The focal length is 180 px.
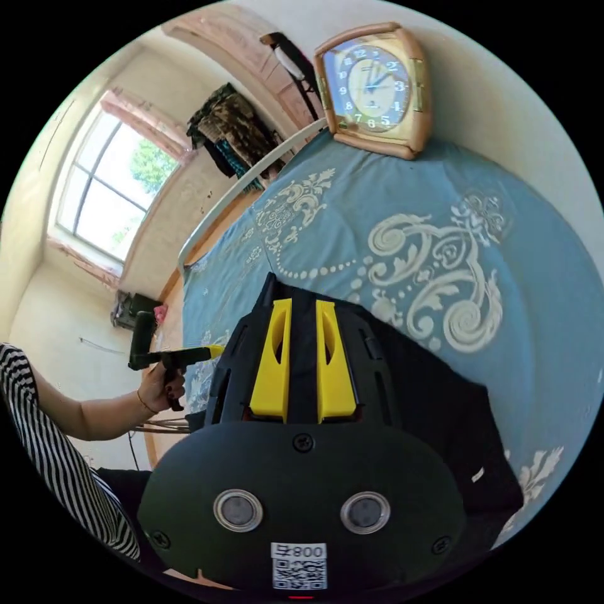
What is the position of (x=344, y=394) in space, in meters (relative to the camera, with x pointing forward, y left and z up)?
(0.065, -0.016, -0.035)

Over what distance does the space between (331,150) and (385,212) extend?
14.65 inches

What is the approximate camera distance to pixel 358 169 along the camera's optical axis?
0.319 meters

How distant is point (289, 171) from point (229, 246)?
330mm

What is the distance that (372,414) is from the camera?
5.7cm

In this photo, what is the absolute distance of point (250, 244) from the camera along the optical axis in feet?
1.374

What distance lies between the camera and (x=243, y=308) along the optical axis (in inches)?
13.21

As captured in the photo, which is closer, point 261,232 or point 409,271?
point 409,271

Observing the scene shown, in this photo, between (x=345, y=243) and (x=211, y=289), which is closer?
(x=345, y=243)

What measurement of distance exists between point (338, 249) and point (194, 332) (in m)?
0.409

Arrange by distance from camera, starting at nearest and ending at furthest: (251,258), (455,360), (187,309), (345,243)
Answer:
(455,360) → (345,243) → (251,258) → (187,309)

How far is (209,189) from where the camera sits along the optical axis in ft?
7.322

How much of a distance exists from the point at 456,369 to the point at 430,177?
12.40 inches

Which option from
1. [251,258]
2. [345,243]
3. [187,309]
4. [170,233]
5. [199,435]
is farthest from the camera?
[170,233]

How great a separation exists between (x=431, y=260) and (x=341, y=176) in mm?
302

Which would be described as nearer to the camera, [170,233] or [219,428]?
[219,428]

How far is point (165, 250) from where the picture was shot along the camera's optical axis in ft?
8.767

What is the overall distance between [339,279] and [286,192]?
1.171ft

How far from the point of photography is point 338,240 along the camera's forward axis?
0.900ft

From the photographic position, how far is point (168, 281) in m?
3.100

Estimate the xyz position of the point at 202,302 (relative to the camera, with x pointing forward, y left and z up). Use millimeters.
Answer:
(447, 287, 14)

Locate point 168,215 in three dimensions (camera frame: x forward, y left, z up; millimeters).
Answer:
(2233, 2319, 1571)

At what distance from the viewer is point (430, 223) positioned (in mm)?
196
